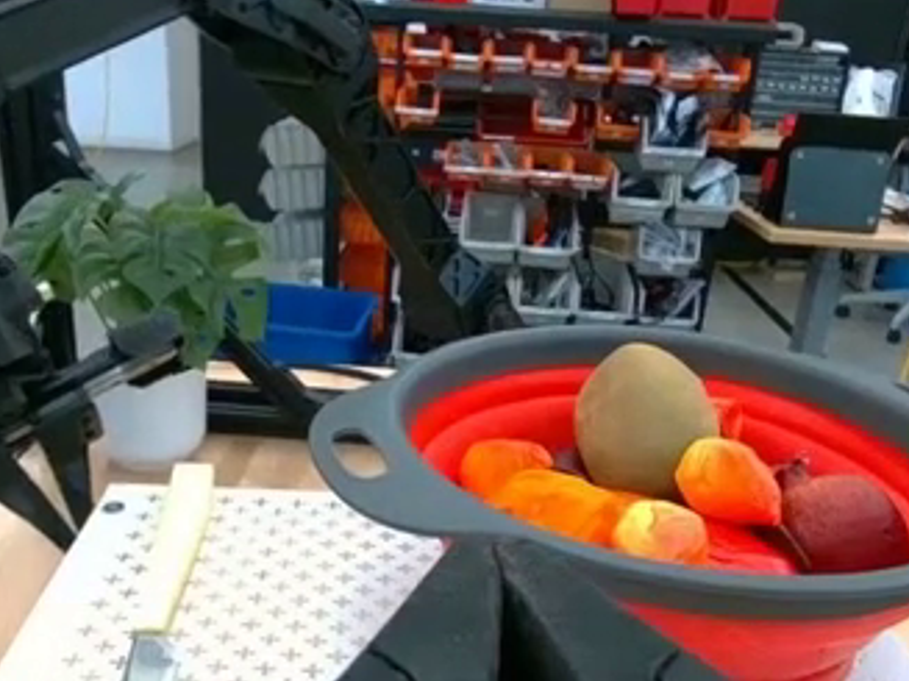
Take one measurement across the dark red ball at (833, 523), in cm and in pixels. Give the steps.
Actual span ≈ 3.8 cm
Edges: (782, 528), (904, 518)
Span in pixels = √((904 - 782)² + (528 - 518)²) = 122 px
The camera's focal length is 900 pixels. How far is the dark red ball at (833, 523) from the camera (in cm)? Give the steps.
Depth = focal length · actual span / span in pixels = 900 · 3.8 / 122 = 28.0 cm
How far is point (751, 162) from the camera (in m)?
2.330
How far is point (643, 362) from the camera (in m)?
0.339
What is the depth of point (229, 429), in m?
0.787
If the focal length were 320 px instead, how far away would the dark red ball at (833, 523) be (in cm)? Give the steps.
Depth = focal length · actual span / span in pixels = 320 · 3.8 / 122 = 10.0 cm
